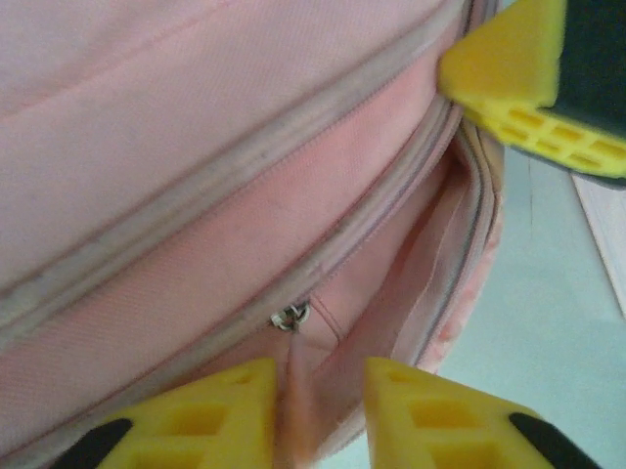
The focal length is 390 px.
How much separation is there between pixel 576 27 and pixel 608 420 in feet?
0.99

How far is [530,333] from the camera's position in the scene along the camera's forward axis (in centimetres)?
24.2

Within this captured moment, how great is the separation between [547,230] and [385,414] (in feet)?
0.77

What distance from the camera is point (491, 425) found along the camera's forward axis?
0.199 ft

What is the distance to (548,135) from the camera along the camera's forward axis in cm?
11.2

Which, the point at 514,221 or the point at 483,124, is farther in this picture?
the point at 514,221

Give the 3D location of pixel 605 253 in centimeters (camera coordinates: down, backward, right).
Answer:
(1.5, -27.3, 20.9)

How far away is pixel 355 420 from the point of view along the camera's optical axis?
0.315ft

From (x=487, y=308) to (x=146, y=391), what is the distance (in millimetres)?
200

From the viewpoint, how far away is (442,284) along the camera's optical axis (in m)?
0.12

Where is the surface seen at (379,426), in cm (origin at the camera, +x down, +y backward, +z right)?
(3.7, -7.3, 1.2)

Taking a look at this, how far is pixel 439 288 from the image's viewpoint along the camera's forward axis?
11.8 cm

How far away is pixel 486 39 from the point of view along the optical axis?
109 millimetres

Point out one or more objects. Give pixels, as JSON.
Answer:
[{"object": "zip slider", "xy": [290, 316]}]

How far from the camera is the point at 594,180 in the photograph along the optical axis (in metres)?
0.13

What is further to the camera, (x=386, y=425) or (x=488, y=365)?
(x=488, y=365)

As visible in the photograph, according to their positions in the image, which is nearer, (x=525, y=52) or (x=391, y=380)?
(x=391, y=380)

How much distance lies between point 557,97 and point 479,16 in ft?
0.17
